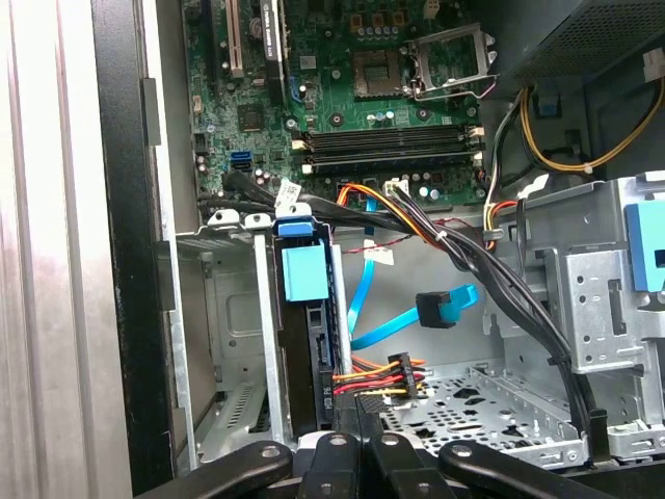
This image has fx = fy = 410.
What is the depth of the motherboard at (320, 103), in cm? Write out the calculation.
Real size: about 24.3 cm
Edges: (191, 103), (477, 103)
Size in the image = 477 - 191 = 286 px
Depth = focal length * real size / size in the image = 410 * 24.3 / 286 = 34.8 cm
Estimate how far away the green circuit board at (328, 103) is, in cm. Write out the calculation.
Real size: about 24.1 cm
Edges: (192, 103), (476, 103)
Size in the image = 476 - 192 = 284 px
Depth = focal length * real size / size in the image = 410 * 24.1 / 284 = 34.8 cm
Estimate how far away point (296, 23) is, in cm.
35.0
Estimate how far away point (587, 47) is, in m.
0.287
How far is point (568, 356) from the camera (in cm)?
23.4
